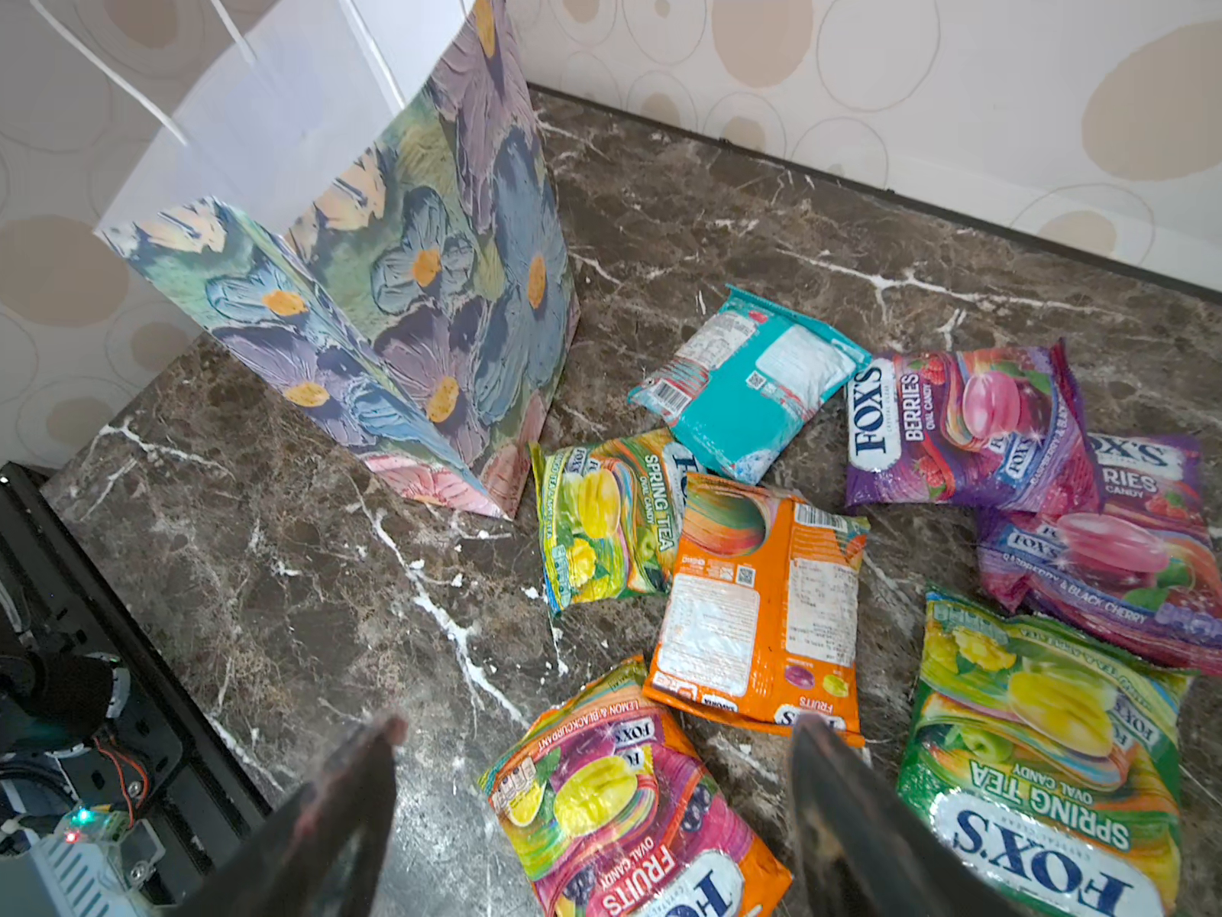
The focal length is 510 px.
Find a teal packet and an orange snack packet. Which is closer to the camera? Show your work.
Teal packet: at (757, 371), depth ≈ 40.8 cm
Orange snack packet: at (757, 641), depth ≈ 32.3 cm
Depths: 32.3 < 40.8
Closer to the camera: orange snack packet
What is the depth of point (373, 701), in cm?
38.3
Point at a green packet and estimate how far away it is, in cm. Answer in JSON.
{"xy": [1037, 778], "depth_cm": 27.8}
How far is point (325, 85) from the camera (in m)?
0.321
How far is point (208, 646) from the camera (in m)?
0.423
